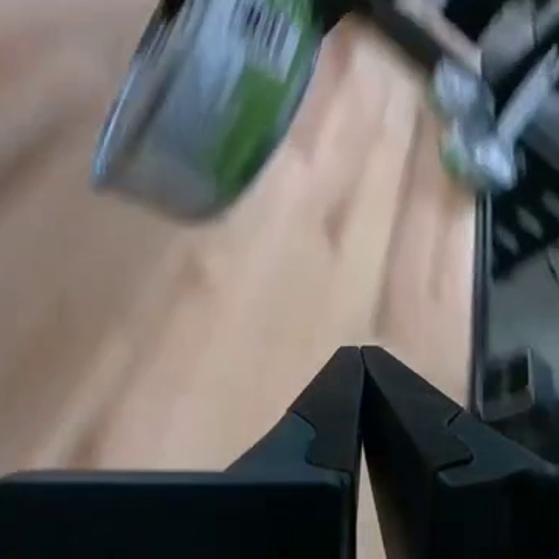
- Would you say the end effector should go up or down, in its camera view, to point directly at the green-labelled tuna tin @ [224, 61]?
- up
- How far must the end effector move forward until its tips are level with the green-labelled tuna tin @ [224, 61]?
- around 32mm
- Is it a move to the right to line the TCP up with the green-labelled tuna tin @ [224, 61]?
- no
